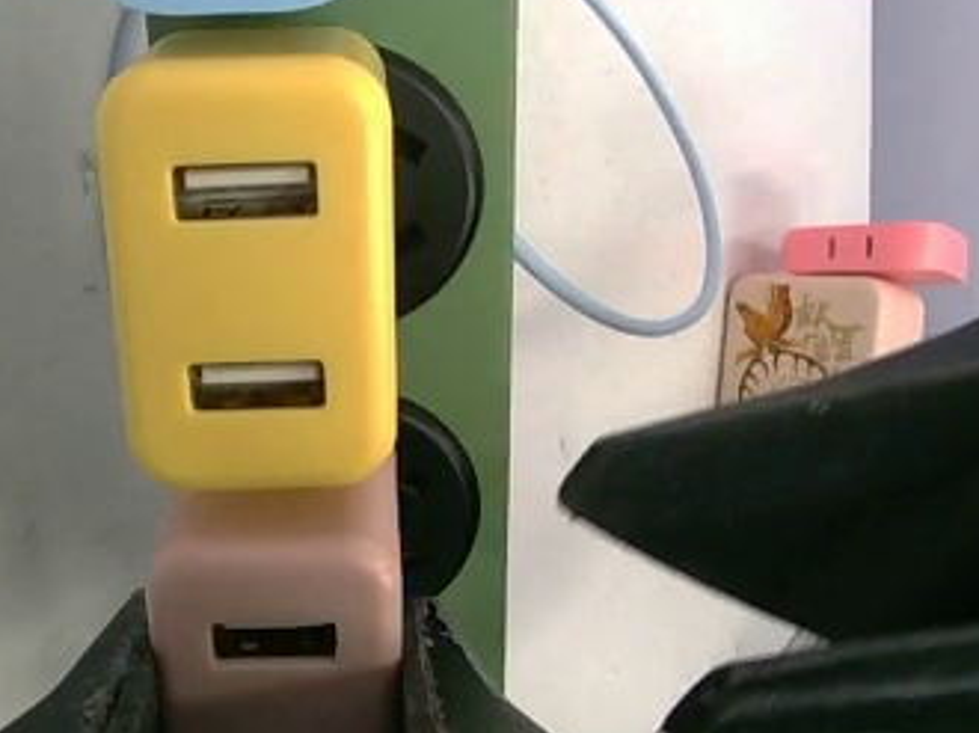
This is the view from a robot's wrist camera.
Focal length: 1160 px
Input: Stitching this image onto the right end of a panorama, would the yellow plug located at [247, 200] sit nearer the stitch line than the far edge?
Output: yes
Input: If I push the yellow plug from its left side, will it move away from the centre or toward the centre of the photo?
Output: toward the centre
